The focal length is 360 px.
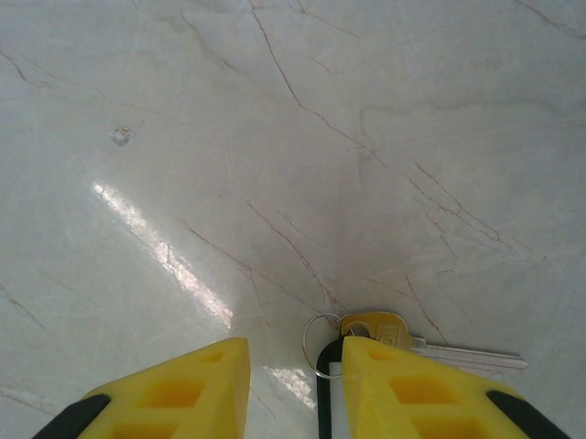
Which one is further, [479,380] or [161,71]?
[161,71]

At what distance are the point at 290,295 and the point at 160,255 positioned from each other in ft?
0.14

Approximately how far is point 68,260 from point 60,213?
1.5 cm

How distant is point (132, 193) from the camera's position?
0.11 m

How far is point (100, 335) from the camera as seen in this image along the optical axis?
11.7 cm

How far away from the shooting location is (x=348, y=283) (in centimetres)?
10.5

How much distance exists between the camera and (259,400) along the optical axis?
11.2cm

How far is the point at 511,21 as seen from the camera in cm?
9.2

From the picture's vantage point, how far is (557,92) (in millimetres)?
92

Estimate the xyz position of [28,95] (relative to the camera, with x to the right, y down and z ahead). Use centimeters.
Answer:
(-8.1, -3.9, 11.1)

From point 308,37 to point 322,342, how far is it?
88 mm

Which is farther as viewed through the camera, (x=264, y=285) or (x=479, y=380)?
(x=264, y=285)

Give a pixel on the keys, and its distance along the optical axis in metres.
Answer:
[389,331], 0.103 metres

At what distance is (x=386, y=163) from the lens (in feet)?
0.33

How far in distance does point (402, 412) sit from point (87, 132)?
11.2cm

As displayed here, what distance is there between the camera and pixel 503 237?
0.10 meters

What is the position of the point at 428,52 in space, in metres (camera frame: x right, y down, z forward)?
(0.037, -0.045, 0.095)
